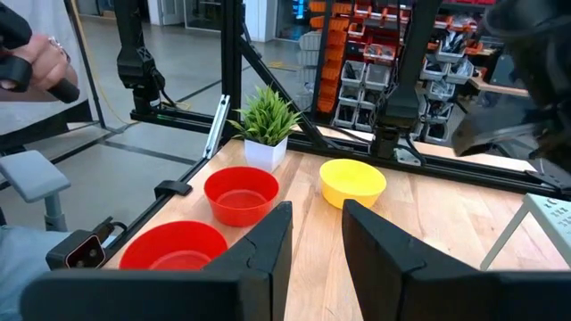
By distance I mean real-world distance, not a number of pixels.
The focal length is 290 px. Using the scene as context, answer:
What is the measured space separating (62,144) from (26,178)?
5.505ft

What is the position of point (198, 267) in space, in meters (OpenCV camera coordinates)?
(-0.114, 0.135, 0.371)

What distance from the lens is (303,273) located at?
15.00 inches

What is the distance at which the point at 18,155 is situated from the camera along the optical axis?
81.8 centimetres

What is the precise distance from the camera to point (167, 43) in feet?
16.06

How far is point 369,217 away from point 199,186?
47.4cm

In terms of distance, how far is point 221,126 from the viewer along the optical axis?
0.64 metres

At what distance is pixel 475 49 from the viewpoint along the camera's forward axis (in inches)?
73.00

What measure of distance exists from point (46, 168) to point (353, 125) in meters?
1.91

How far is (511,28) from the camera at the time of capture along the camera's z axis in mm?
238

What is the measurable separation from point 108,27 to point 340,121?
4.91 m

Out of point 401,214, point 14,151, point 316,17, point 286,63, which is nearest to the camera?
point 401,214

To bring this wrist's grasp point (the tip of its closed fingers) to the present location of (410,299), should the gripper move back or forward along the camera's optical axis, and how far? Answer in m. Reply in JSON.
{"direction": "back", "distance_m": 0.051}

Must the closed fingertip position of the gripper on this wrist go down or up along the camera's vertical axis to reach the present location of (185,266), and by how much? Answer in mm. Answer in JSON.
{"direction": "down", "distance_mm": 116}

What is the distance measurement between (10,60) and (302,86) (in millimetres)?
2428

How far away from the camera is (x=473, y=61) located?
6.683 feet

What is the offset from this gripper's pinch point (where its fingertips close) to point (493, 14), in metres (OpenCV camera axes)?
(0.173, -0.149, 0.146)

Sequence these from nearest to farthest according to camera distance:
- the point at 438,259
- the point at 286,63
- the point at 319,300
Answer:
the point at 438,259 < the point at 319,300 < the point at 286,63

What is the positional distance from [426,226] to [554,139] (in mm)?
295

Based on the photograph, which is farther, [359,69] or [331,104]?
[331,104]

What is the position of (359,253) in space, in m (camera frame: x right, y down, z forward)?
(0.022, 0.027, 0.086)

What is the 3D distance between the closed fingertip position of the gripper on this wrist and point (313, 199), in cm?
41.7

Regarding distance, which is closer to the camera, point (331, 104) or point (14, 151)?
point (14, 151)

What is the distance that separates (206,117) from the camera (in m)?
0.75

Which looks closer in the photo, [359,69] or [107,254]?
[107,254]

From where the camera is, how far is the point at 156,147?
2.18 m

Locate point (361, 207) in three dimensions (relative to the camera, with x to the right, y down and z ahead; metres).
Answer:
(0.025, 0.016, 0.099)
